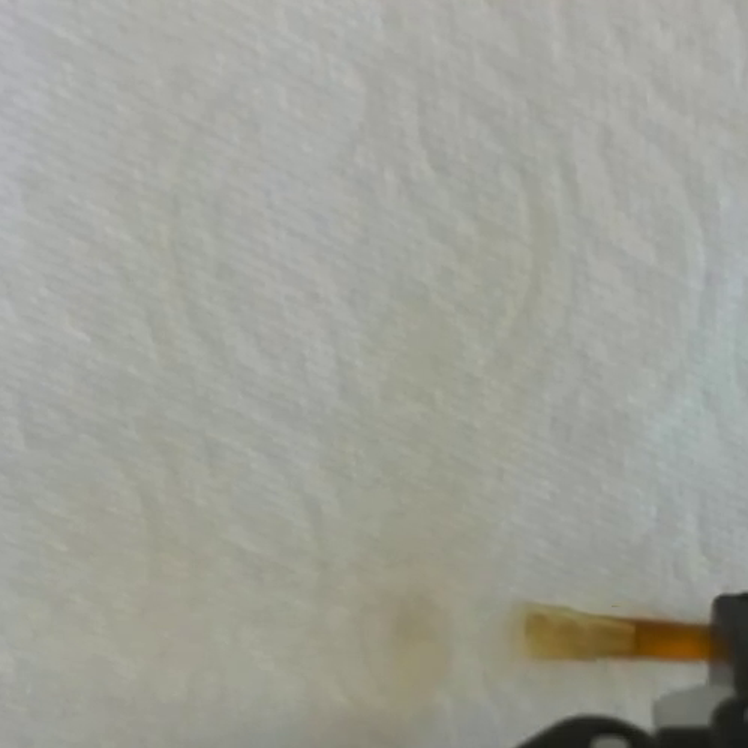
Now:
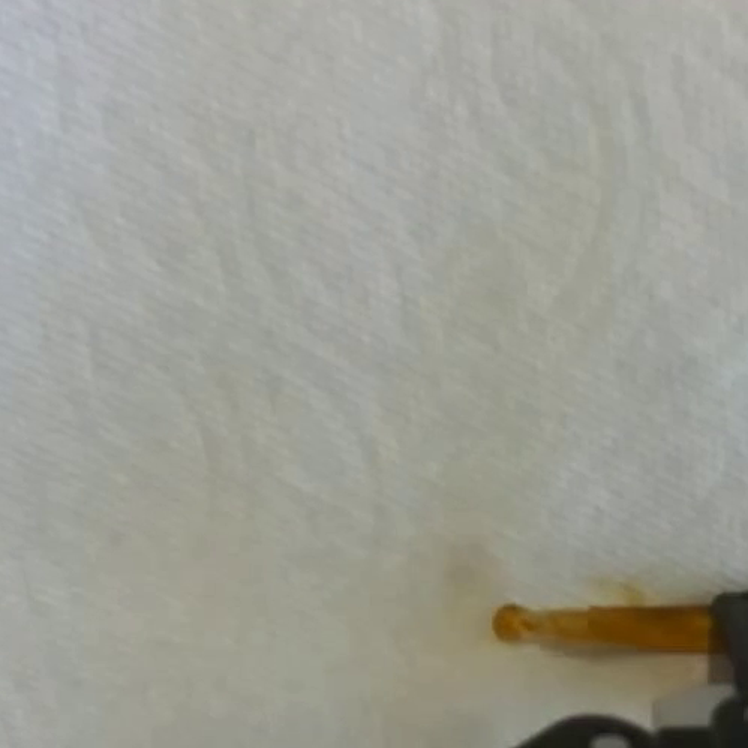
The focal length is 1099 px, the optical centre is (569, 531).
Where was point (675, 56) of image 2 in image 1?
[600, 125]
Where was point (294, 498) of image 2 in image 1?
[239, 558]
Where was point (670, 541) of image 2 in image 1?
[607, 585]
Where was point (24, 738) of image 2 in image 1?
out of view
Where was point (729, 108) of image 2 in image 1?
[653, 175]
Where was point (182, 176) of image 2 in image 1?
[107, 248]
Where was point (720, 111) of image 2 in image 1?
[645, 178]
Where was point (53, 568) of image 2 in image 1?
out of view
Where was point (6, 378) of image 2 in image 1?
out of view
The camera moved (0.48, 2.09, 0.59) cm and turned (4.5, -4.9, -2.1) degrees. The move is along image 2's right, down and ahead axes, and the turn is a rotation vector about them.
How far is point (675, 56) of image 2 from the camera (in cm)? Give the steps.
In image 1: (600, 125)
Lens distortion: small
Corrected for the turn = (600, 125) rotated by (-4.5, 4.9, 2.1) degrees = (706, 221)
Parallax in y = 221 - 56 = 165 px
Pixels from centre = 221 - 531 = -310 px
Depth = (focal length · move down - pixels from centre · move ahead) / parallax = (1099 · 2.09 - (-310) · 0.59) / 165 = (2296.91 - (-182.9)) / 165 = 2479.81 / 165 = 15.0 cm
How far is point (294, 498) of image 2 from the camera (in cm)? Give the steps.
In image 1: (239, 558)
Lens distortion: small
Corrected for the turn = (239, 558) rotated by (-4.5, 4.9, 2.1) degrees = (336, 633)
Parallax in y = 633 - 498 = 135 px
Pixels from centre = 633 - 531 = 102 px
Depth = (focal length · move down - pixels from centre · move ahead) / parallax = (1099 · 2.09 - 102 · 0.59) / 135 = (2296.91 - 60.18) / 135 = 2236.73 / 135 = 16.6 cm
